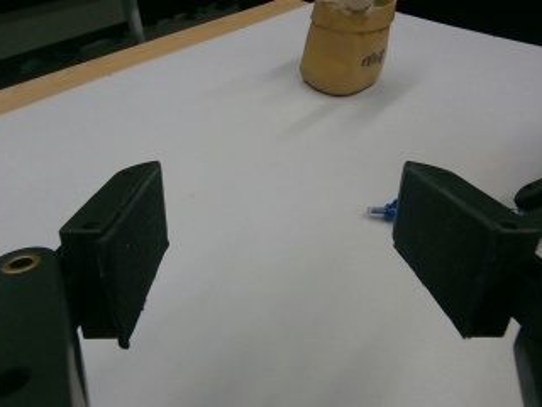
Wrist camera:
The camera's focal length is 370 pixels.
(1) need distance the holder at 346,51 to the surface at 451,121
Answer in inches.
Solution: around 4.4 inches
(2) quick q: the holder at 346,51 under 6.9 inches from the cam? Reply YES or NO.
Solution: NO
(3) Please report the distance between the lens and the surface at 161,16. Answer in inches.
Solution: around 87.2 inches
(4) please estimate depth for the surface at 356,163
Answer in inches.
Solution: around 11.2 inches
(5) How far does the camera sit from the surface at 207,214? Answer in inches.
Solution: around 9.5 inches
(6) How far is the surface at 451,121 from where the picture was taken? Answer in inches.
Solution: around 13.1 inches
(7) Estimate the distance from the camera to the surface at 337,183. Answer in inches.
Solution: around 10.5 inches
